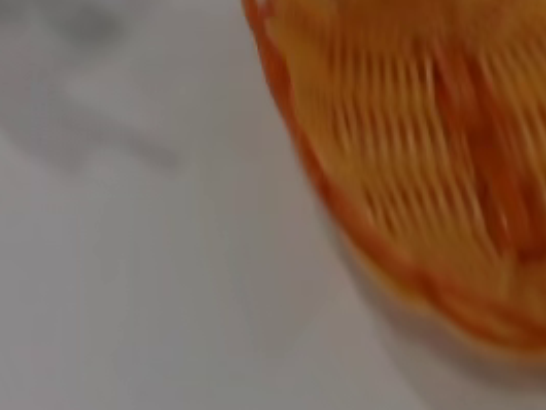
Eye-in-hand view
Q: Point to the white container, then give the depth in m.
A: I don't see a white container.
Q: Locate the basket with one point.
A: [530, 120]
